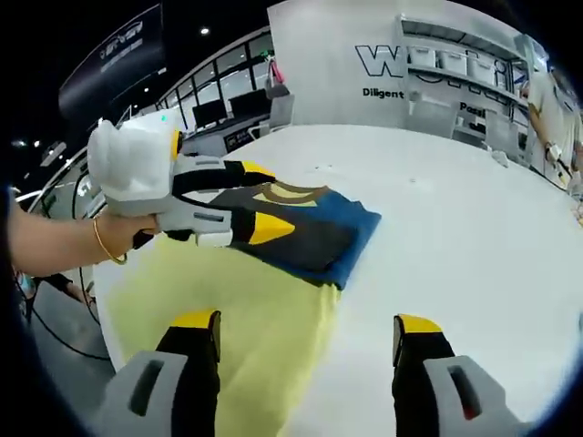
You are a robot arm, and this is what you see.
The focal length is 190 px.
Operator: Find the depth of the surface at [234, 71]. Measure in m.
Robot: About 2.765 m from the camera.
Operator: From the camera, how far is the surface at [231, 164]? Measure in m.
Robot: I'd say 0.191 m.
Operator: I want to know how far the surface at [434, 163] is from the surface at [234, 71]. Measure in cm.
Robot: About 419.8 cm.
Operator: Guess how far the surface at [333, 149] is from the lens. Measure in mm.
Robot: Estimated at 561 mm.
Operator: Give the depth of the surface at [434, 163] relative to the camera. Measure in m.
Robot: Looks like 0.426 m.
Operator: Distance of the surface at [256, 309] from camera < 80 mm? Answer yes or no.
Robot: no
